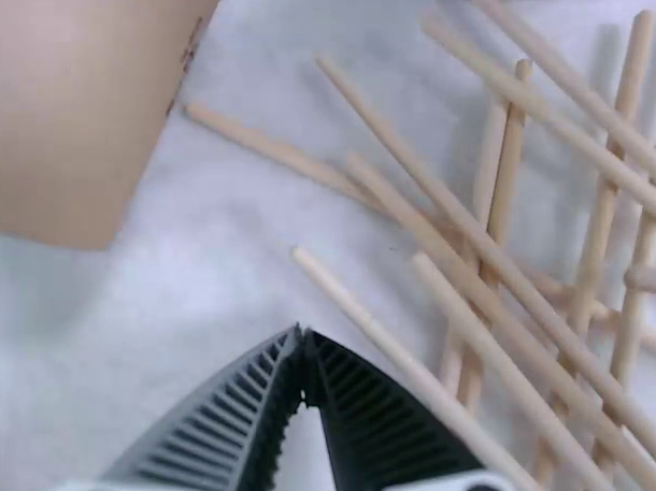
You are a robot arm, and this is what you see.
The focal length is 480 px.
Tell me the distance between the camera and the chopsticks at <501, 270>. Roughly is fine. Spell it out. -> one hundred thirty-four millimetres
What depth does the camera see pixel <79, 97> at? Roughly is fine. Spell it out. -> one hundred six millimetres
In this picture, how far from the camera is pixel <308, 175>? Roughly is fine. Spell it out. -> one hundred fifty-two millimetres
